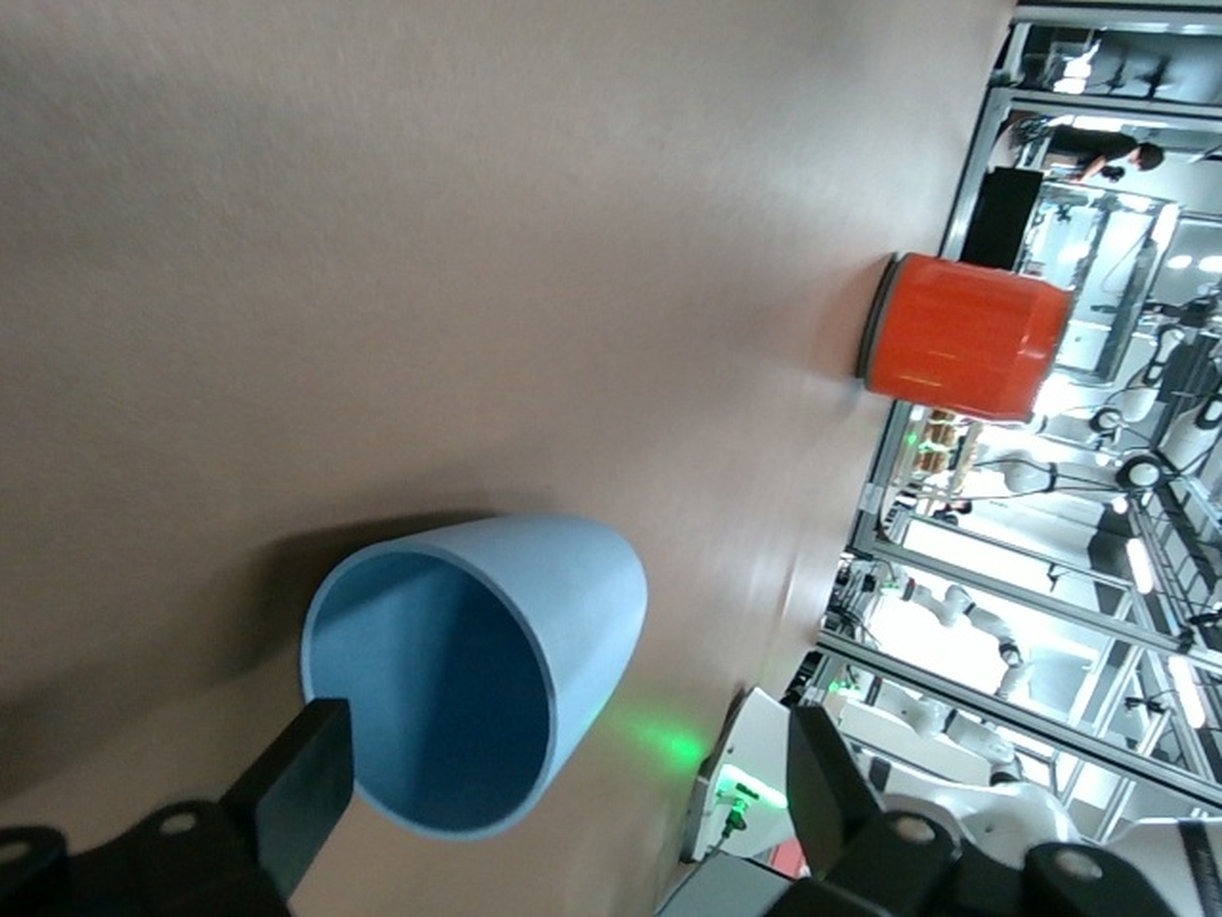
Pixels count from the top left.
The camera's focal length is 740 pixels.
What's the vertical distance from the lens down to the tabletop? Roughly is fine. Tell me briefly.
The camera is 14cm above the tabletop.
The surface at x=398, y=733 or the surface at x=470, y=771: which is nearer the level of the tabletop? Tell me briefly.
Of the surface at x=398, y=733 and the surface at x=470, y=771, the surface at x=398, y=733 is lower.
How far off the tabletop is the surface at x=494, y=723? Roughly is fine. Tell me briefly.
Relative to the tabletop, the height of the surface at x=494, y=723 is 4cm.
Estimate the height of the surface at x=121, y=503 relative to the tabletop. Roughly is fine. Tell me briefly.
The surface at x=121, y=503 is 0cm above the tabletop.
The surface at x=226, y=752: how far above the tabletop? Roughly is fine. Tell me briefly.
Measured up from the tabletop, the surface at x=226, y=752 is at 0cm.
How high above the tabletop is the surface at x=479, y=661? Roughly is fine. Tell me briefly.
The surface at x=479, y=661 is 2cm above the tabletop.
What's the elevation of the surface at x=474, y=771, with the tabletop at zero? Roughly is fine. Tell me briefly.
Measured up from the tabletop, the surface at x=474, y=771 is at 4cm.
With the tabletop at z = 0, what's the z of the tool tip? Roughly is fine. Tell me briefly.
The fingertips are 8cm off the tabletop.
